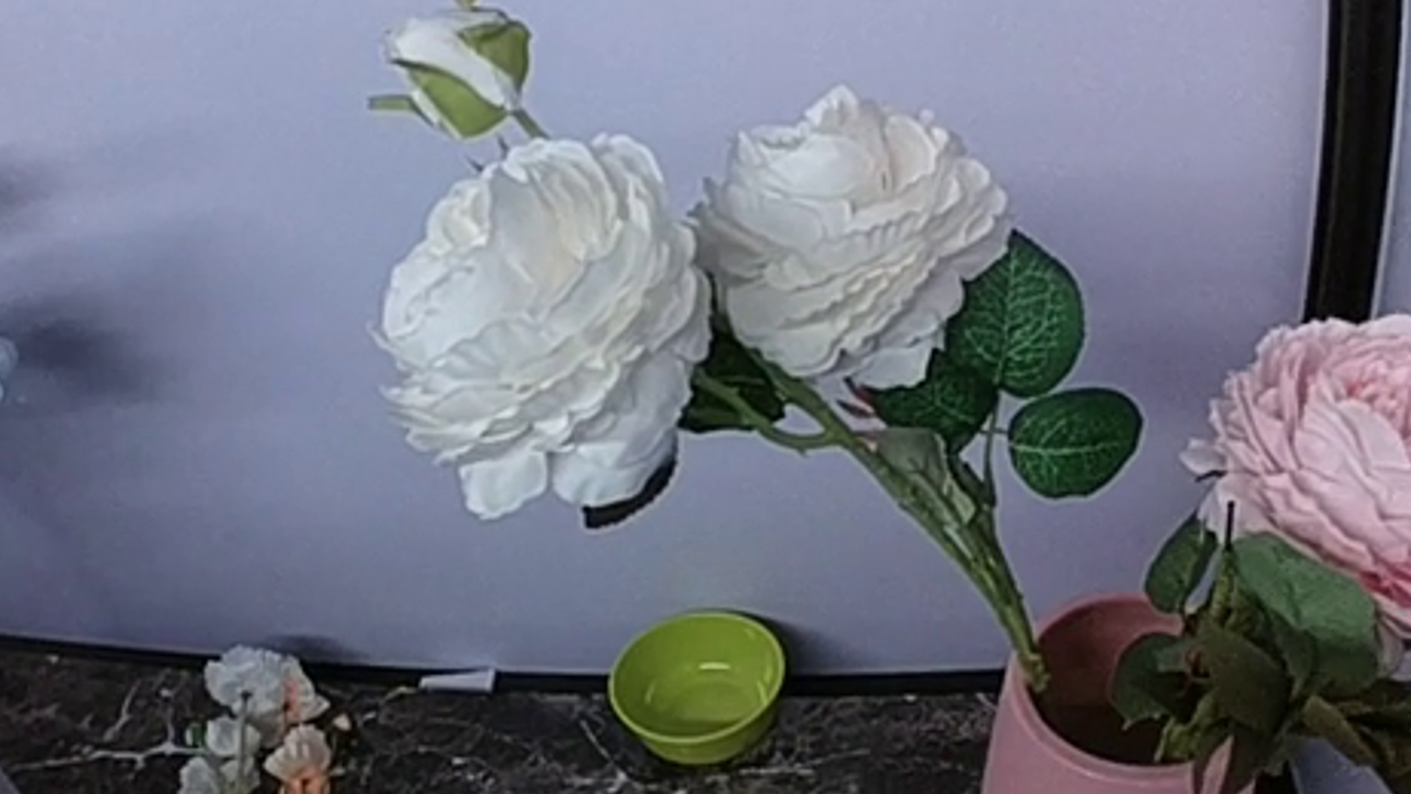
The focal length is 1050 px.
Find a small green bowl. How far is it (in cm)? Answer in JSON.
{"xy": [694, 682], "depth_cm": 68.7}
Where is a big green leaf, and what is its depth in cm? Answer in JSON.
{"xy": [1021, 322], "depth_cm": 24.7}
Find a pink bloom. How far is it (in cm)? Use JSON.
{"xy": [1366, 444], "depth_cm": 15.4}
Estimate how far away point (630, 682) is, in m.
0.672
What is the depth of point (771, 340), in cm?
22.3
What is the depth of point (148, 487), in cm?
72.8
